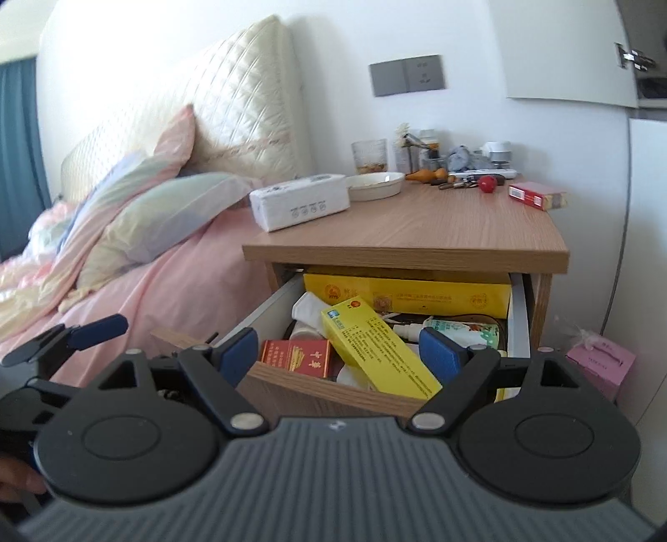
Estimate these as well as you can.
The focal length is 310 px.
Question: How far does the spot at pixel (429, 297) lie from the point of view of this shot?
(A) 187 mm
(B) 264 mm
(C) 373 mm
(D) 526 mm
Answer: C

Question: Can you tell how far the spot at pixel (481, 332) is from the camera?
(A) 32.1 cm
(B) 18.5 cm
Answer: A

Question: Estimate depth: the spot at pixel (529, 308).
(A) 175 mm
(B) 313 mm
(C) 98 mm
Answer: B

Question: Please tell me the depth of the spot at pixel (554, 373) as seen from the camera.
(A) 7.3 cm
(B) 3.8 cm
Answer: A

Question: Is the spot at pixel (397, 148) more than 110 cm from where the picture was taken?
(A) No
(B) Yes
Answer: A

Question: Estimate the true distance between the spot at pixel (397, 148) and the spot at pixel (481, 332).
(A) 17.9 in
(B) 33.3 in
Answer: A

